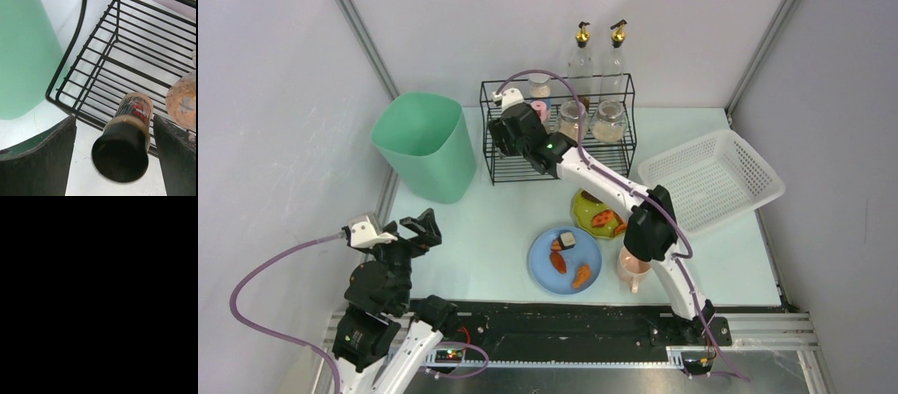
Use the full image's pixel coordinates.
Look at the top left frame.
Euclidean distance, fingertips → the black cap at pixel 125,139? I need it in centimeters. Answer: 3.6 cm from the fingertips.
